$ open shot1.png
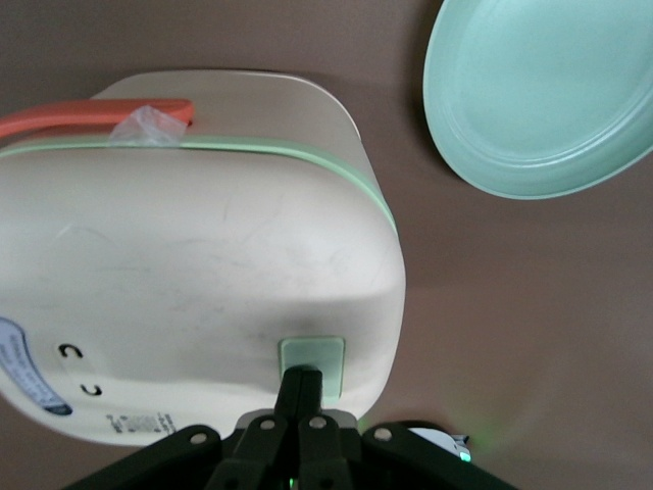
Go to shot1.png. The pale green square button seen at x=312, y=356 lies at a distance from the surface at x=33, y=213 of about 10.6 cm.
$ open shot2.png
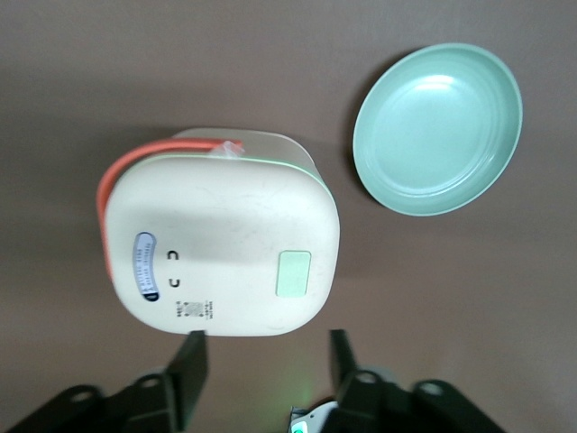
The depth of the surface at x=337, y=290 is 51.9 cm.
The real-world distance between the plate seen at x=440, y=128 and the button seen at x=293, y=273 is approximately 27.3 cm.
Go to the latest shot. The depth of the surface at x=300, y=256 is 27.3 cm.
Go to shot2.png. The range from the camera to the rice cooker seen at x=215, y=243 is 26.2 cm.
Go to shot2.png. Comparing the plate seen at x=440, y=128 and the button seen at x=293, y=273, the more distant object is the plate.
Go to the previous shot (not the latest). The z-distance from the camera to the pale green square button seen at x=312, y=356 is 15.3 cm.
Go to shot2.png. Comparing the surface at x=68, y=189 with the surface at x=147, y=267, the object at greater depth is the surface at x=68, y=189.
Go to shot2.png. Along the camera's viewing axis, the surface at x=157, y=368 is 56.1 cm out.
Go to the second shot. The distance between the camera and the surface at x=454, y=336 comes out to 57.3 cm.
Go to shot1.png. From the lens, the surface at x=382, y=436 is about 10.2 cm away.
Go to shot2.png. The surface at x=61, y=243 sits 45.7 cm from the camera.
